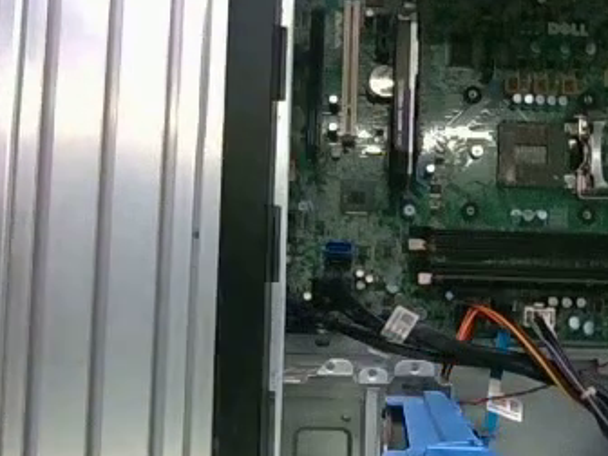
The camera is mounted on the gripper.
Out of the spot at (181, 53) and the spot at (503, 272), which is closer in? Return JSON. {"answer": "spot at (503, 272)"}
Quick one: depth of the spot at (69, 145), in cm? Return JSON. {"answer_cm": 49.5}
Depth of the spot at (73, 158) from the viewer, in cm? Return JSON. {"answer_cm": 49.3}
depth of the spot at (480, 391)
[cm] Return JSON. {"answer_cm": 38.8}
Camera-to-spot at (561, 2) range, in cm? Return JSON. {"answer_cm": 46.4}
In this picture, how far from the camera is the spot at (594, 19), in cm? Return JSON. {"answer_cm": 46.0}
